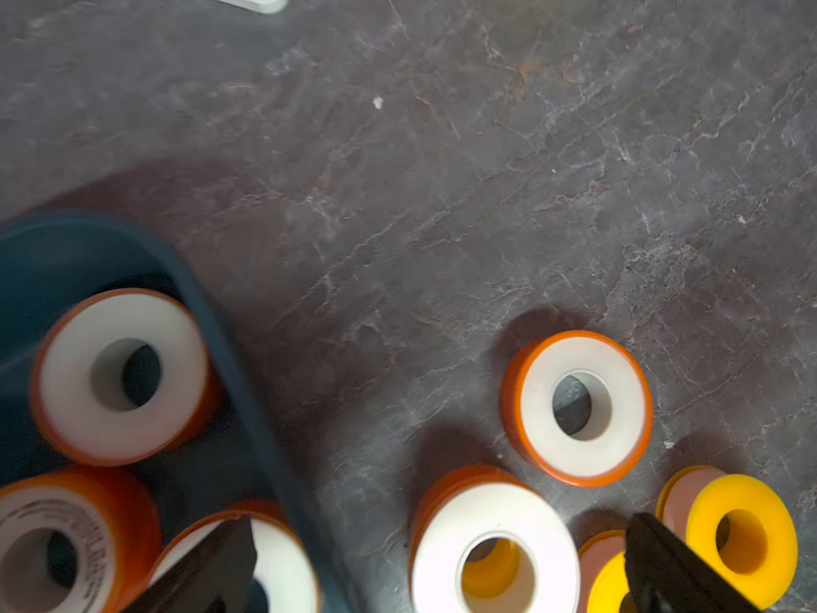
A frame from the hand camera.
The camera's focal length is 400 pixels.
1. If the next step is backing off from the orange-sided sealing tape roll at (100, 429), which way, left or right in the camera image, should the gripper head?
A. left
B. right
B.
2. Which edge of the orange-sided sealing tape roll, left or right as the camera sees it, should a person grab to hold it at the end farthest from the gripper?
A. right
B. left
B.
